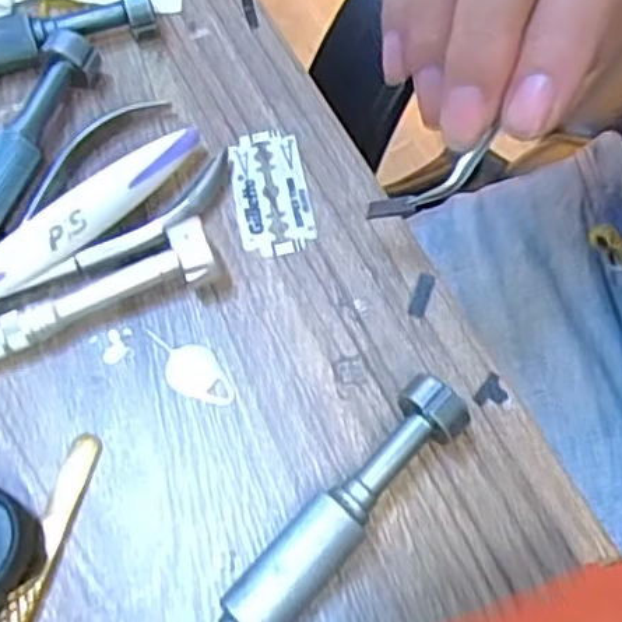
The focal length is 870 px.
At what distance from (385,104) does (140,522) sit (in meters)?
0.26

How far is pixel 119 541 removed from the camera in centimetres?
21.9

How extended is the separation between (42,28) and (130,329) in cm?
10.5

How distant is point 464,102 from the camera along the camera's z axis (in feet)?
0.71

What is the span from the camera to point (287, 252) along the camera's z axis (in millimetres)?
249

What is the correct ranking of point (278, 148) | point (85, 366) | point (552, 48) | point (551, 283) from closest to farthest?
point (552, 48)
point (85, 366)
point (278, 148)
point (551, 283)

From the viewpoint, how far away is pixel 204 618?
211mm

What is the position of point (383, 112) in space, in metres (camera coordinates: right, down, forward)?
(0.035, -0.096, 0.412)

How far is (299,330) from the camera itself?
0.784 feet

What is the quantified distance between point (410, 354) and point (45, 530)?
0.10 metres

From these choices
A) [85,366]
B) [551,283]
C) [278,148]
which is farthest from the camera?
[551,283]

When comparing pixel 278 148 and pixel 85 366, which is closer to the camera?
pixel 85 366

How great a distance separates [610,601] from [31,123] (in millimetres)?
201

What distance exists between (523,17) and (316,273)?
3.47 inches

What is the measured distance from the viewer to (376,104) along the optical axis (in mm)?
411

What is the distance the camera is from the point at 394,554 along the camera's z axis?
21.5 cm

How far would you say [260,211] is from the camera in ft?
0.84

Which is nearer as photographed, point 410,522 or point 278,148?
point 410,522

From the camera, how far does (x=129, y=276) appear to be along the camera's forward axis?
0.775 feet

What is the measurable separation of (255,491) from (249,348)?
0.126 feet

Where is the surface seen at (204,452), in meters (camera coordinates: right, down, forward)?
(-0.027, 0.036, 0.226)

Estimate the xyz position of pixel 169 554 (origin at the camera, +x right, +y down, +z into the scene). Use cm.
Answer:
(-3.5, 6.0, 21.8)
